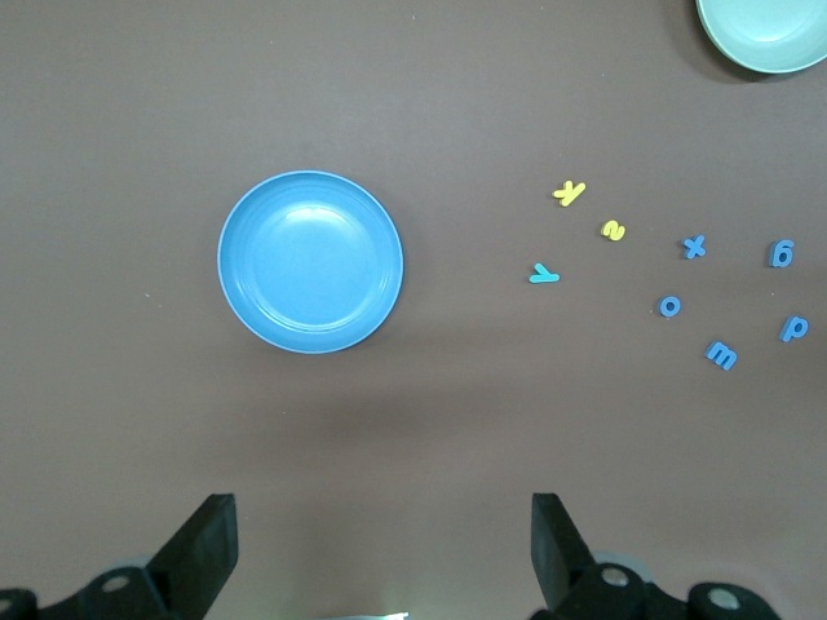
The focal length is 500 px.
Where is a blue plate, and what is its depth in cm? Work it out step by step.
Position in the image: (308, 246)
Edge pixels: (219, 262), (402, 262)
Apparent size = 402 - 219 = 183 px
Actual size ~ 19.6 cm
Distance = focal length * actual size / apparent size = 500 * 19.6 / 183 = 53.6 cm
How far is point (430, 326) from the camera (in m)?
0.586
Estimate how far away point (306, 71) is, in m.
0.522
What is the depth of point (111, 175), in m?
0.527
